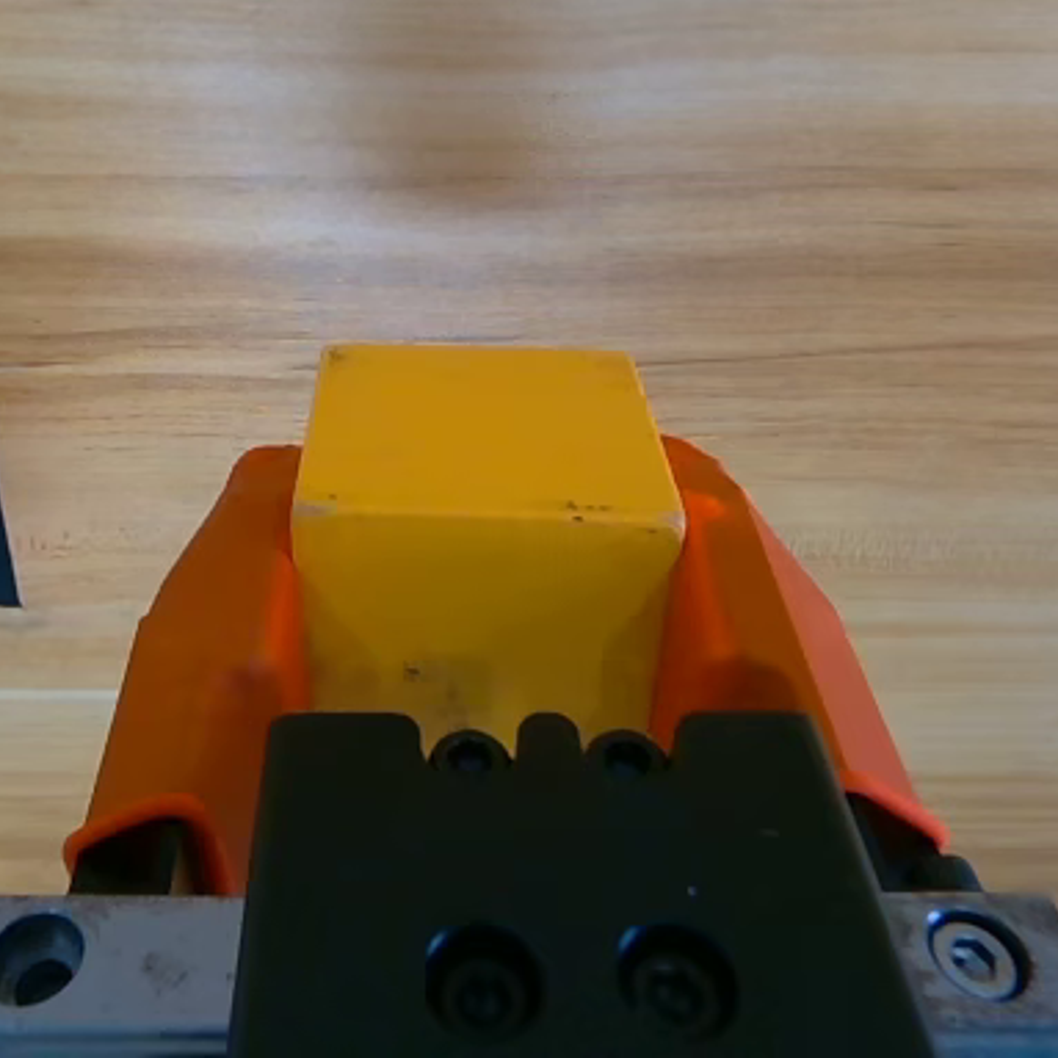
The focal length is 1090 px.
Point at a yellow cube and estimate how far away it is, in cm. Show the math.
Location: (490, 512)
Endpoints: (294, 544), (680, 544)
Size in pixels = 680 - 294 = 386 px
Physical size ≈ 4.1 cm
Depth = focal length · physical size / size in pixels = 1090 · 4.1 / 386 = 11.6 cm
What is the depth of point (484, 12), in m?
0.209
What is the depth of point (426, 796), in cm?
7.6
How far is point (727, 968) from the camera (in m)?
0.065
